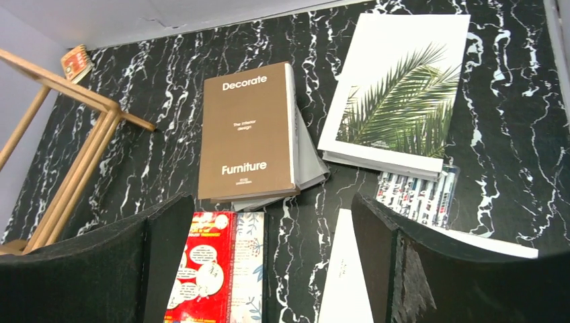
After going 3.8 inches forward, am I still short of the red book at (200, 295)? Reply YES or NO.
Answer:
NO
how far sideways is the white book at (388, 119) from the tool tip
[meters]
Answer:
right 0.163 meters
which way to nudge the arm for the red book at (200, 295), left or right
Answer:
left
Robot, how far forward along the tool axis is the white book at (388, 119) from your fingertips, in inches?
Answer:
9.5 inches
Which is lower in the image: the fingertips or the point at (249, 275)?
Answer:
the point at (249, 275)
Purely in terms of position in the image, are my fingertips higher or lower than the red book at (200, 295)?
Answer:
higher
